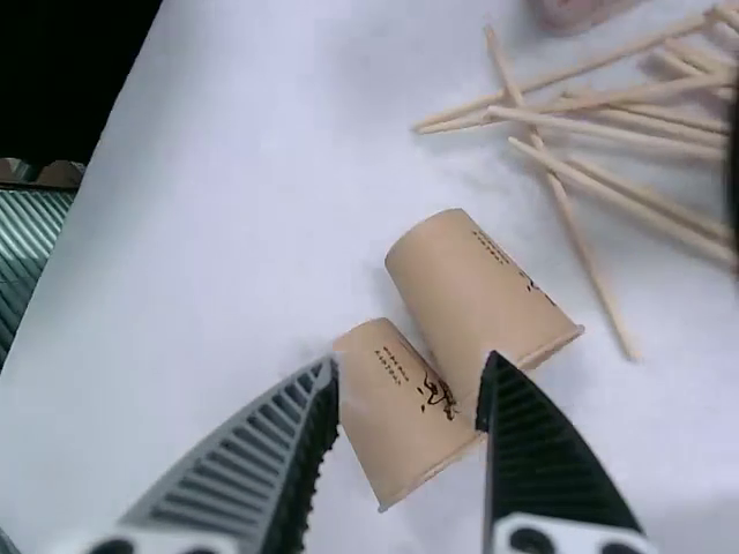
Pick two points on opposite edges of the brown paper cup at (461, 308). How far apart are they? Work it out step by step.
True span ≈ 5.3 cm
Edge pixels: (424, 337), (516, 266)
Span in pixels = √((516 − 424)² + (337 − 266)²) = 116 px
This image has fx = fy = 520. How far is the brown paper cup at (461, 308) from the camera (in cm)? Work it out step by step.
Depth = focal length × true span ÷ span in pixels = 520 × 5.3 ÷ 116 = 23.8 cm
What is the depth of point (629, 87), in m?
0.260
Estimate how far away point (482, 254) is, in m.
0.240
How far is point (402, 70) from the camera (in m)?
0.314
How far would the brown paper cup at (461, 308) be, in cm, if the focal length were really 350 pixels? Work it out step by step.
Depth = focal length × true span ÷ span in pixels = 350 × 5.3 ÷ 116 = 16.0 cm
